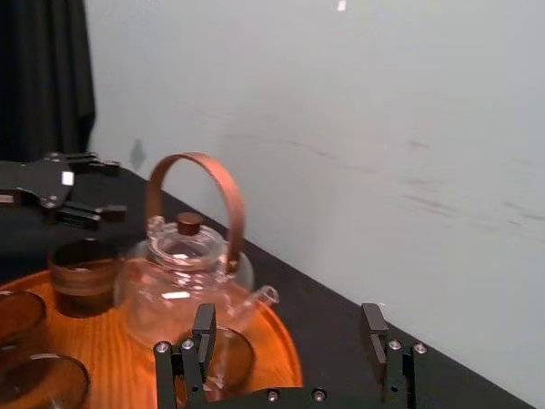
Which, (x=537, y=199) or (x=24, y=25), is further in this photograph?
(x=24, y=25)

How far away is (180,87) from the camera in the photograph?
703 millimetres

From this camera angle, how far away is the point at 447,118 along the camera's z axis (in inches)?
14.96

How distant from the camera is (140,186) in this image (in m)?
0.80

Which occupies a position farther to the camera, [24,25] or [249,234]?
[24,25]

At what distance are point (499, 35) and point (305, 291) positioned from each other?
364 mm

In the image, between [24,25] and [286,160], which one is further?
[24,25]

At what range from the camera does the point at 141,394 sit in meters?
0.30

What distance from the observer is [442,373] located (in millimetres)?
380

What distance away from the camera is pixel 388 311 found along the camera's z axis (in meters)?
0.46

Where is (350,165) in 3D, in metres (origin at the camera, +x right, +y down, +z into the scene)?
(0.103, -0.051, 0.470)

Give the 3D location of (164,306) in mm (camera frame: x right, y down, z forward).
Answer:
(-100, 94, 329)

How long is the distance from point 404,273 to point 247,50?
40.3 centimetres

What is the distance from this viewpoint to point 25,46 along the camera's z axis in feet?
2.93

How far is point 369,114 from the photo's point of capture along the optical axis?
17.32 inches

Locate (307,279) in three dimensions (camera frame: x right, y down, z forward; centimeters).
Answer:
(5.1, 11.0, 52.6)

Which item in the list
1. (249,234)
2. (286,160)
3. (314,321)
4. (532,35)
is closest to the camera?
(532,35)

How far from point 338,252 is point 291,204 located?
0.10 meters

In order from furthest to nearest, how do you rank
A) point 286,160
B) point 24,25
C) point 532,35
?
point 24,25
point 286,160
point 532,35

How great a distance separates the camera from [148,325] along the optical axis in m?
0.33

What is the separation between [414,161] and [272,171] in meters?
0.23

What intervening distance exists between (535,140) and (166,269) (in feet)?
1.21

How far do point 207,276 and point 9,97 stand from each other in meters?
0.92
